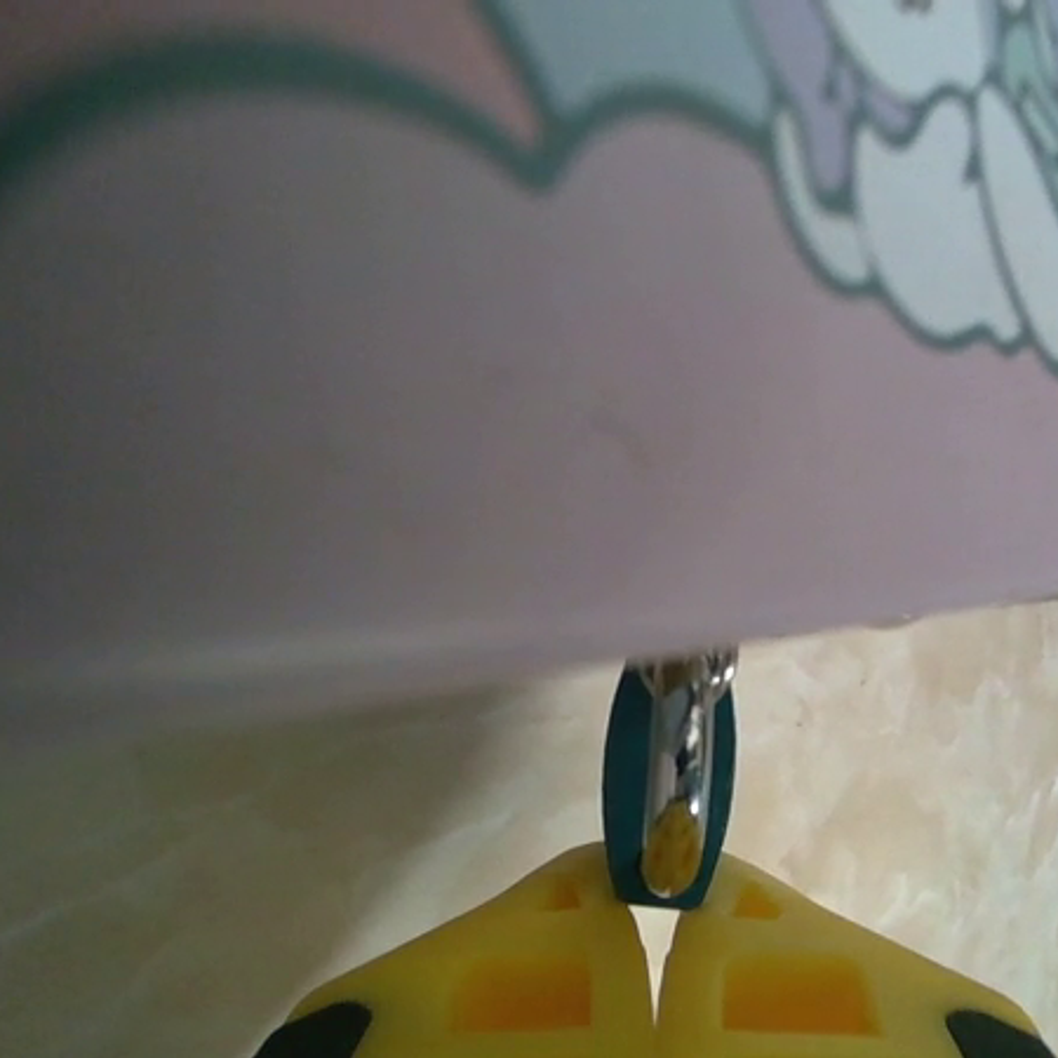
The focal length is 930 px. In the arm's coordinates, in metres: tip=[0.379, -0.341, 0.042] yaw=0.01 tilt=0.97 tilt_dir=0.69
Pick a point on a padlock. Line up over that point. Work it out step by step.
Padlock: pixel (668, 788)
Spot straight below the gripper: (502, 871)
Error right in the image ≈ -0.012 m (measured parallel to the ground, though from here the point appears right of the landing spot)
Error up in the image ≈ 0.014 m
Image right, in the arm's axes = (cos(yaw), sin(yaw)) = (cos(0.01), sin(0.01)) = (1.000, 0.010)
Image up, in the arm's axes = (-sin(yaw), cos(yaw)) = (-0.010, 1.000)
Move = error right * image right + error up * image up = -0.012 * (1.000, 0.010) + 0.014 * (-0.010, 1.000) = (-0.012, 0.014) m
New position = tip + move = (0.379, -0.341) + (-0.012, 0.014) = (0.367, -0.327) m
Distance to move = sqrt((-0.012)^2 + 0.014^2) = 0.018 m
Lined up before moving (within 0.02 m)? 0.018 < 0.02, so yes
